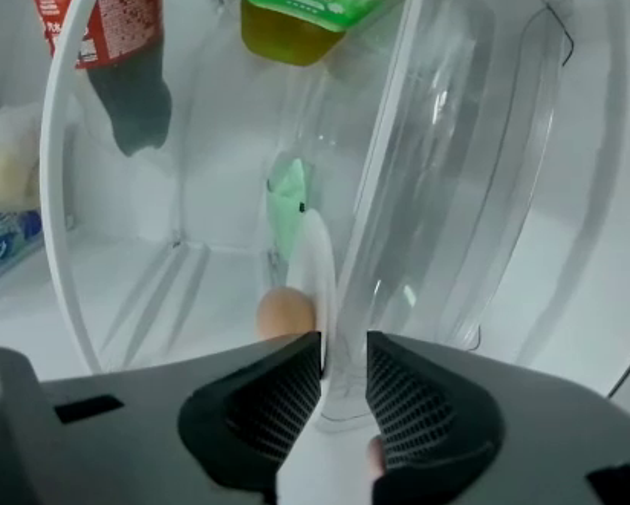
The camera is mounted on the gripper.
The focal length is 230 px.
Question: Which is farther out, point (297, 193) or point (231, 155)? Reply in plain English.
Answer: My answer is point (231, 155).

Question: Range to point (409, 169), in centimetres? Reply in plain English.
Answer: I'd estimate 11.8cm.

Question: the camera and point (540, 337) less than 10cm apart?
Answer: nope

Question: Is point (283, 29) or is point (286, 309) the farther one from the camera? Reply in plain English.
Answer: Farther: point (283, 29)

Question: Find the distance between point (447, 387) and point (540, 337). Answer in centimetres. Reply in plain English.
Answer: roughly 15.7cm

